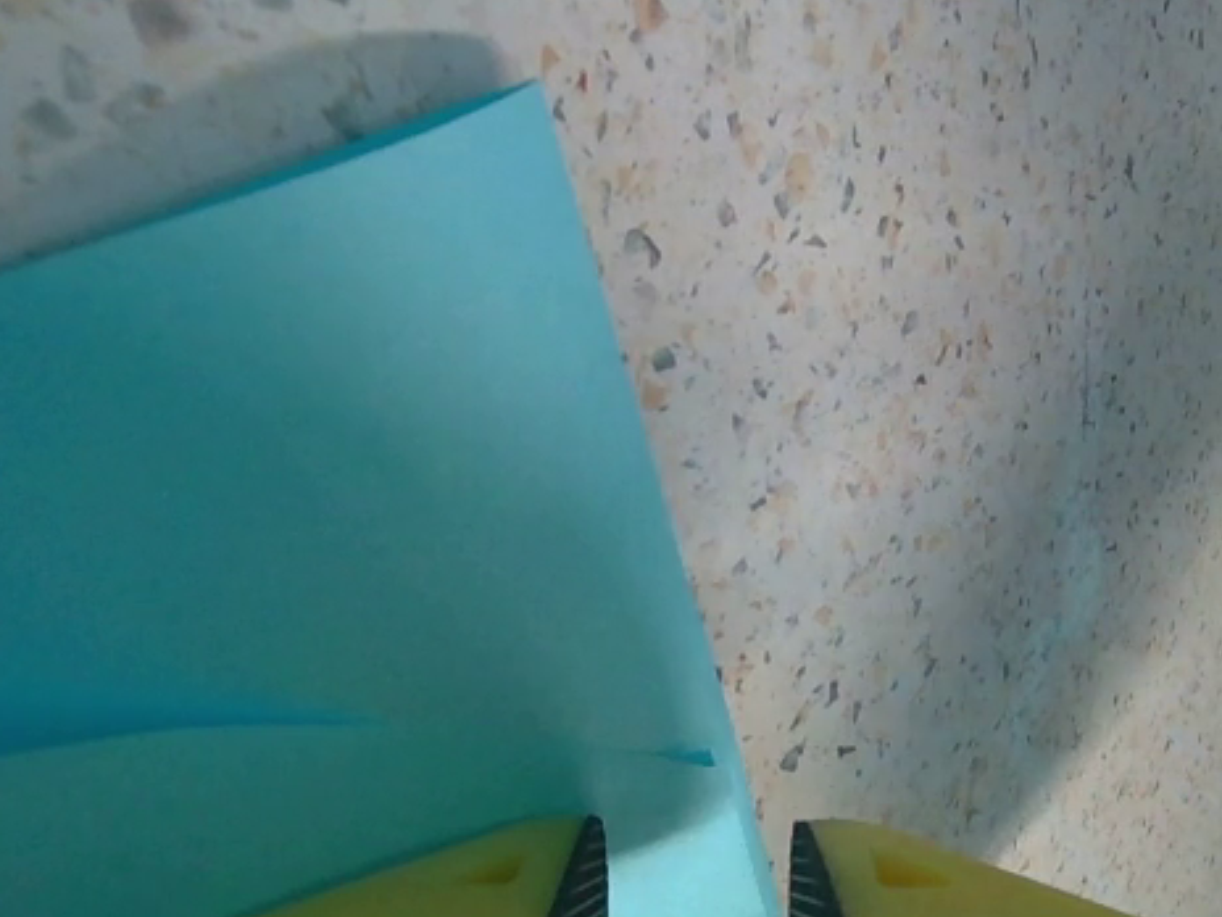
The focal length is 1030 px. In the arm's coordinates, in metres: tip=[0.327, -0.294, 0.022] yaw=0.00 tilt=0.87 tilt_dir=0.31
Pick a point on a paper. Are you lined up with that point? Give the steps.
Paper: at (269, 478)
Going straight down, the gripper lands at: (617, 826)
Gap right in the image ≈ -0.030 m
Gap up in the image ≈ 0.040 m
Image right, in the arm's axes = (cos(yaw), sin(yaw)) = (cos(0.00), sin(0.00)) = (1.000, 0.000)
Image up, in the arm's axes = (-sin(yaw), cos(yaw)) = (0.000, 1.000)
Move = gap right · image right + gap up · image up = -0.030 · (1.000, 0.000) + 0.040 · (0.000, 1.000) = (-0.030, 0.040) m
New position = tip + move = (0.327, -0.294) + (-0.030, 0.040) = (0.297, -0.254) m
Length of the move = √((-0.030)² + 0.040²) = 0.050 m
Lined up (within 0.02 m)? 0.050 ≥ 0.02, so no
